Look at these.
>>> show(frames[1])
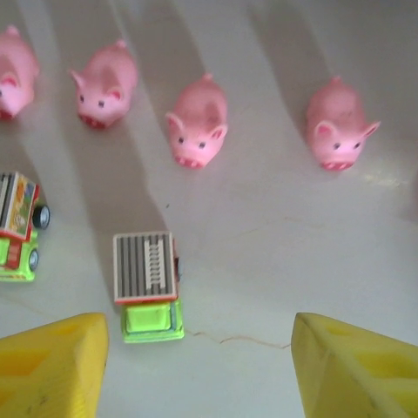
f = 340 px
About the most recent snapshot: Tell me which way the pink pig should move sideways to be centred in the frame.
right

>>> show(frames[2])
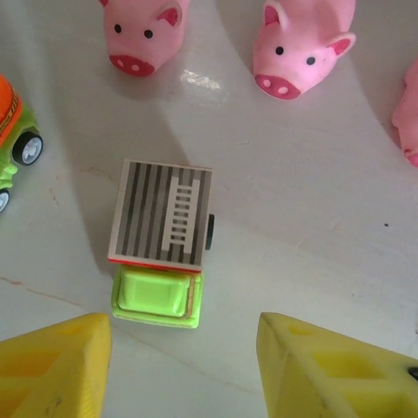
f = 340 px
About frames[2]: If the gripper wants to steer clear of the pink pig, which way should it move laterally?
left

